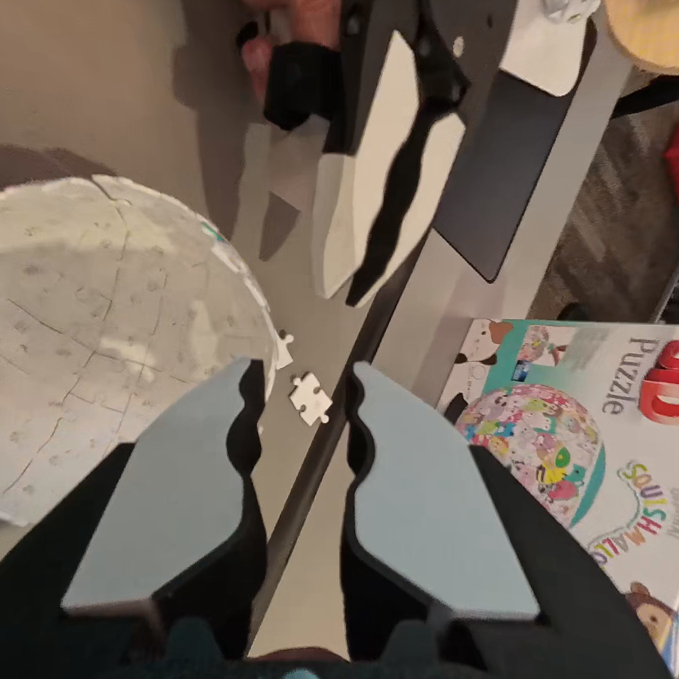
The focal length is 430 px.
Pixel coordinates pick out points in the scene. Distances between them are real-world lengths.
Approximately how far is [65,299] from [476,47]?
196 millimetres

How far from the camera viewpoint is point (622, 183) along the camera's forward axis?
191.3cm

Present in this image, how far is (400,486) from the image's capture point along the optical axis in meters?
0.08

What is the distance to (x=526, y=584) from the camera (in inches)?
2.49

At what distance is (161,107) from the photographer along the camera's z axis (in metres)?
0.23

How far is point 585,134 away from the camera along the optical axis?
47.2 centimetres

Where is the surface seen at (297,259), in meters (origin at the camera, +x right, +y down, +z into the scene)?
(-0.029, -0.049, 0.289)

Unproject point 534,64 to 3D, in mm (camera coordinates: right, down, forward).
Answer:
(157, -220, 407)

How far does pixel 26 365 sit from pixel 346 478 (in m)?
0.23

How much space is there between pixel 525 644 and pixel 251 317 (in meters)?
0.14

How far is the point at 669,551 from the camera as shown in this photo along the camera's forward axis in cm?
22.7

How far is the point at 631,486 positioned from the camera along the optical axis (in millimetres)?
254

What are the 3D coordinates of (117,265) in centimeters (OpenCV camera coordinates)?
(-9.2, -2.9, 17.5)

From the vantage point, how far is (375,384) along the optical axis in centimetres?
11.4

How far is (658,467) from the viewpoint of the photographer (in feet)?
0.82

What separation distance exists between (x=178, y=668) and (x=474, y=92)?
0.23 m
